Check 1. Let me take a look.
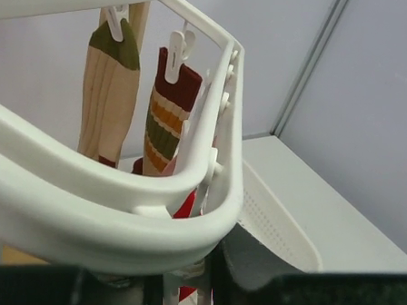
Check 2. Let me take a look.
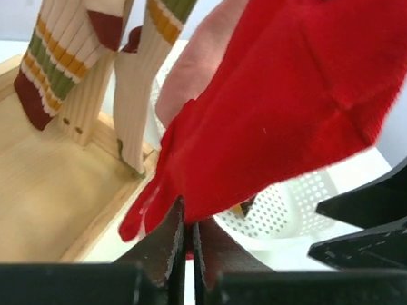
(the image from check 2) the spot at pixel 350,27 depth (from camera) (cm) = 8.8
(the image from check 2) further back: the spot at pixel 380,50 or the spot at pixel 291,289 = spot at pixel 380,50
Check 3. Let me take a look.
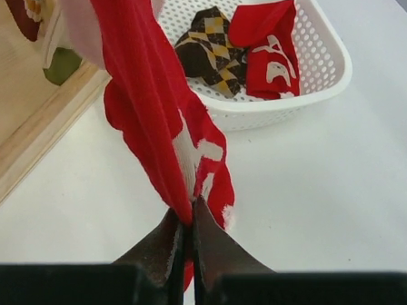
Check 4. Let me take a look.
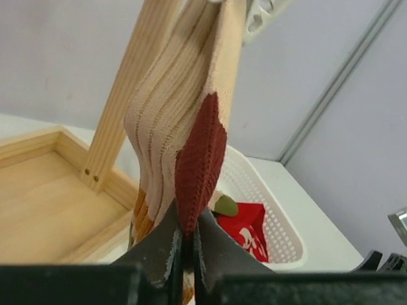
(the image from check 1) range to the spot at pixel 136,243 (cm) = 7.0
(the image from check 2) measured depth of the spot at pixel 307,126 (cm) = 9.1
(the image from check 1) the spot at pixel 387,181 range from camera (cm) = 88.2
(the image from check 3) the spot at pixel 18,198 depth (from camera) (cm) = 34.5
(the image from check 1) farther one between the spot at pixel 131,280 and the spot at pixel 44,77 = spot at pixel 44,77
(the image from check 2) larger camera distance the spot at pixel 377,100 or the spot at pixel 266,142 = spot at pixel 266,142
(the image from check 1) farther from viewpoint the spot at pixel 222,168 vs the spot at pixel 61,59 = spot at pixel 61,59
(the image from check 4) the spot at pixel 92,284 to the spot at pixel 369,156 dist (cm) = 101.9
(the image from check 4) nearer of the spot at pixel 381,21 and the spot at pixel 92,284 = spot at pixel 92,284
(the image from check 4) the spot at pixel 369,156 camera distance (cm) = 94.9
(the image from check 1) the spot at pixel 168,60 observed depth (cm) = 34.7
